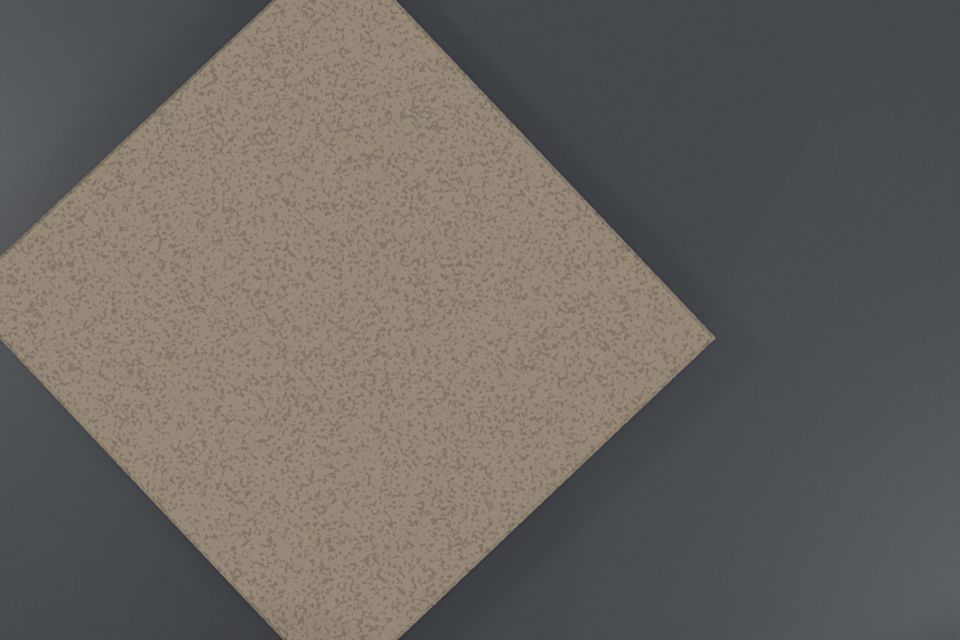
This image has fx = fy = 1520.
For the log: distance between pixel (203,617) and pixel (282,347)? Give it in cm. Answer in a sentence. The real-world distance between pixel (203,617) and pixel (282,347) is approximately 7 centimetres.
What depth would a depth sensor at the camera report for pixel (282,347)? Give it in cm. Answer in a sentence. The distance from the camera to pixel (282,347) is 32 centimetres.
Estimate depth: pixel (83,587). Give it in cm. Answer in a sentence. From where the picture was taken, pixel (83,587) is about 34 centimetres away.
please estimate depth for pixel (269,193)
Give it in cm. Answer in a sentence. The distance between the lens and pixel (269,193) is 32 centimetres.
